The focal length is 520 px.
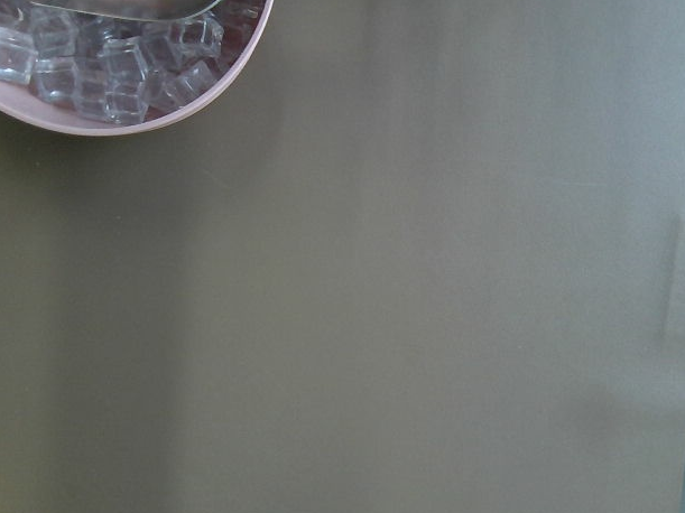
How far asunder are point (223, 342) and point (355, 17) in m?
0.262

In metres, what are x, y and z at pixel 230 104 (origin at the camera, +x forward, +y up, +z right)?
(0.379, 0.111, -0.082)

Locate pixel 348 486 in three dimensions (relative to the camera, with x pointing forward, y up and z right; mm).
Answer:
(406, -181, 4)

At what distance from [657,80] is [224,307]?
38.1 cm

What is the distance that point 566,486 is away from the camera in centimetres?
42.3

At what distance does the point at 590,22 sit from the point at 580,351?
0.843 feet

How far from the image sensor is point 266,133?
38.4 centimetres

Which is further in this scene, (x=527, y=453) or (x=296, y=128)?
(x=527, y=453)

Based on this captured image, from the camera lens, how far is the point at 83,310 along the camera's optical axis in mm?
380

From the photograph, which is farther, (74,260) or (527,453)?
(527,453)

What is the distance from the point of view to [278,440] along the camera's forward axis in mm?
399

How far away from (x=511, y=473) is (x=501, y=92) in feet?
0.990

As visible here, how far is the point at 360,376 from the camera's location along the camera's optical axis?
0.402 metres

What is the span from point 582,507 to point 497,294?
0.194m

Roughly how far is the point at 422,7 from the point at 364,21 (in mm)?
45

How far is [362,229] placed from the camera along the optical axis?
396mm

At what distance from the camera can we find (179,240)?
0.383 m

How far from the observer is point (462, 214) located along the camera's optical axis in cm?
40.2

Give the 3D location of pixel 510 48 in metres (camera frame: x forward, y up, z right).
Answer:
(0.397, 0.159, 0.128)

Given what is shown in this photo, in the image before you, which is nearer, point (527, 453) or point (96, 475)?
point (96, 475)

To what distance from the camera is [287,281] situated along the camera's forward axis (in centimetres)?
39.3
